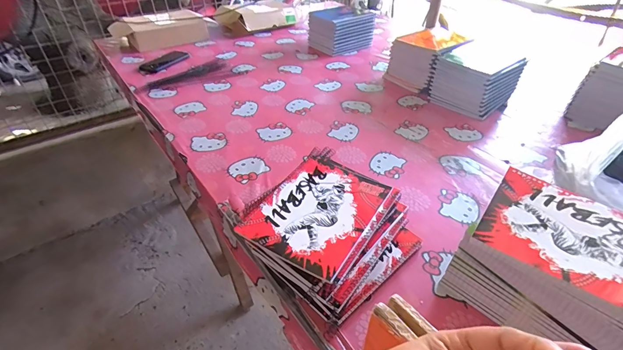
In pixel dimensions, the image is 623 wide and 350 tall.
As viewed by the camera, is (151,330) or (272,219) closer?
(272,219)

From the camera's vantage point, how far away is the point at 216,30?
4.460ft

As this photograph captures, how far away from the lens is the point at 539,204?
0.41 metres

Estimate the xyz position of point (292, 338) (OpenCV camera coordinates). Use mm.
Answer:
(-28, 238, 479)

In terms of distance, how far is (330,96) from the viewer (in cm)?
95.6

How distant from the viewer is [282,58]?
1.17 m

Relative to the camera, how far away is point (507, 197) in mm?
413

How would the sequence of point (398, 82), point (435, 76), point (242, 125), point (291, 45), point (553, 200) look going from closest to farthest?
point (553, 200) → point (242, 125) → point (435, 76) → point (398, 82) → point (291, 45)

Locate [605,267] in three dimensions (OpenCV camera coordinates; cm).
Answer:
(30.0, 9.5, 33.7)

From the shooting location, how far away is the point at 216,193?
2.017ft

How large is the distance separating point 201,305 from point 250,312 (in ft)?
0.70

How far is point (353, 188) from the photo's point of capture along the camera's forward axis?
510 mm

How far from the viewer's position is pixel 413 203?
24.10 inches

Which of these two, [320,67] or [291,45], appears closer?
[320,67]

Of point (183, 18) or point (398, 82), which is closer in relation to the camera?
point (398, 82)

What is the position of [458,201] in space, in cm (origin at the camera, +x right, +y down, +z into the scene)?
(27.4, 4.9, 61.6)

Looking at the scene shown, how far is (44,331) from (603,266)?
1.76m

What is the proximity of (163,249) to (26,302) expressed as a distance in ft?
1.83

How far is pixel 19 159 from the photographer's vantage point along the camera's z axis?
1371 millimetres

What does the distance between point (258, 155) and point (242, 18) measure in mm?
852

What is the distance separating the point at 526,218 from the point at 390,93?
0.65 m

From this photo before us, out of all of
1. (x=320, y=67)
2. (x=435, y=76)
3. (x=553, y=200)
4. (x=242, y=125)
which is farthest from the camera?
(x=320, y=67)

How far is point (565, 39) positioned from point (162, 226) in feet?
6.97
